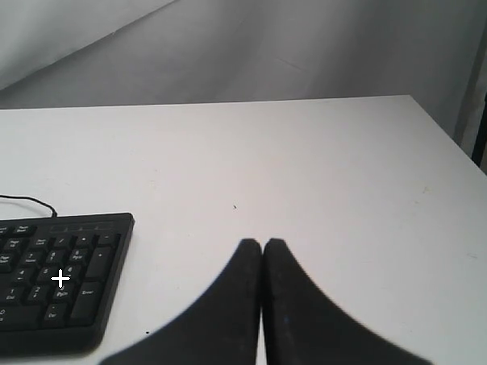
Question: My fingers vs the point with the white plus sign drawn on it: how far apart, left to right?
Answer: Left by 6.2 inches.

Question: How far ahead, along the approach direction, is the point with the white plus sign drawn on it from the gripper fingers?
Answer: 6.9 inches.

